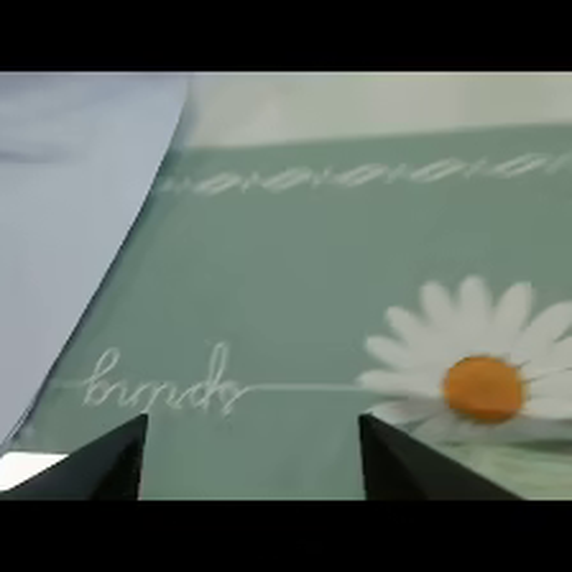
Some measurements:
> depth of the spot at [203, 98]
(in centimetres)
29.6 centimetres
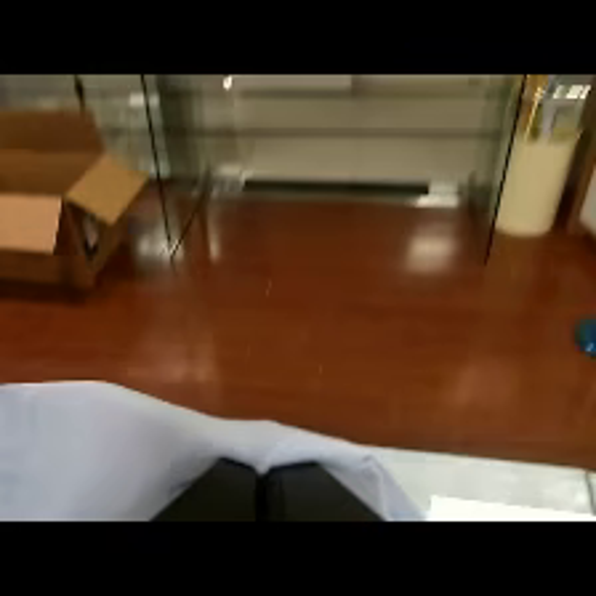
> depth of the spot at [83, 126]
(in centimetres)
116.6 centimetres
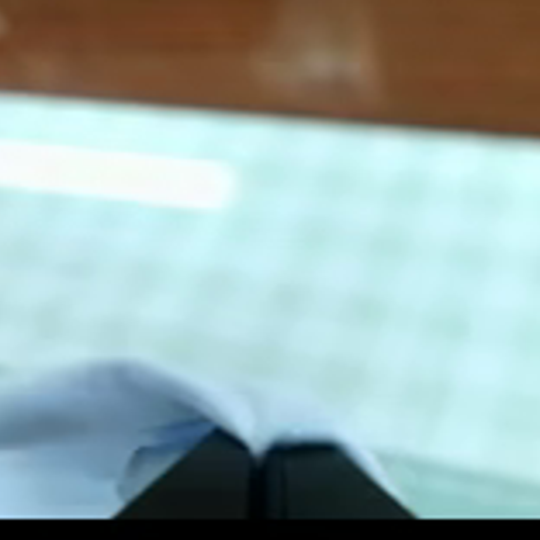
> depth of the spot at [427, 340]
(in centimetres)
71.3 centimetres
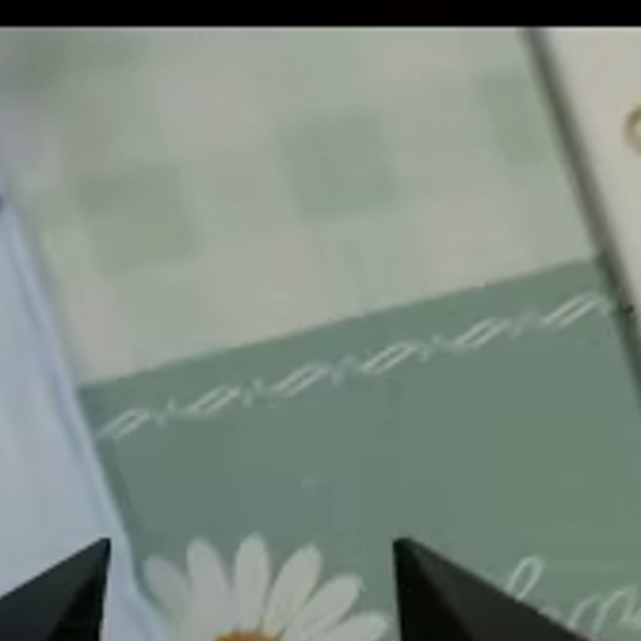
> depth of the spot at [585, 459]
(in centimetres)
35.4 centimetres
